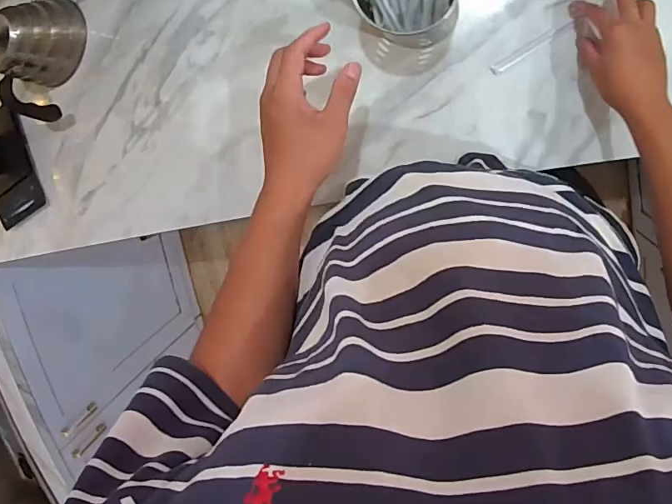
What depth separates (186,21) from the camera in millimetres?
596

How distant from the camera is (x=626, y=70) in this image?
417mm

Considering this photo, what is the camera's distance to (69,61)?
2.064 ft

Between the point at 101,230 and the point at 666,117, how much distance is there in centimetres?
73.9

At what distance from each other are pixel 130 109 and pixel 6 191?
0.965ft

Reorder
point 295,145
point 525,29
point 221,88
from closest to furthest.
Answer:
point 295,145 → point 525,29 → point 221,88

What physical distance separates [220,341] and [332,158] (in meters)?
0.188

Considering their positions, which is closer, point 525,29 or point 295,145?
point 295,145

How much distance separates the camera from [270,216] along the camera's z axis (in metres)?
0.444

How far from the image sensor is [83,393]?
1.033 meters

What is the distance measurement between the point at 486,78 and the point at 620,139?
17.4cm

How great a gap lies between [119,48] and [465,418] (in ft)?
2.144

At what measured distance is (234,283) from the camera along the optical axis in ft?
1.479

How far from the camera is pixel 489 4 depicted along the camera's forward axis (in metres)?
0.517

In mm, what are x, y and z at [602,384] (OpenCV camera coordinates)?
(120, 62, 207)

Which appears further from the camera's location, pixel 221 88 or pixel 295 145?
pixel 221 88

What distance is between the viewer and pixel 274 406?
0.252m

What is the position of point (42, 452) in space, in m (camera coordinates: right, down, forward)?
(-0.654, 0.442, 0.933)

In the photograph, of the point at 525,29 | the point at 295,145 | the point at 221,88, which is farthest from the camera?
the point at 221,88

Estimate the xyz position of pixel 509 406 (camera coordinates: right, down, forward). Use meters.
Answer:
(0.074, 0.068, 0.207)

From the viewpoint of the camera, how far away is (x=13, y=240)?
76.1 cm

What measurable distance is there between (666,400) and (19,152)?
33.58 inches
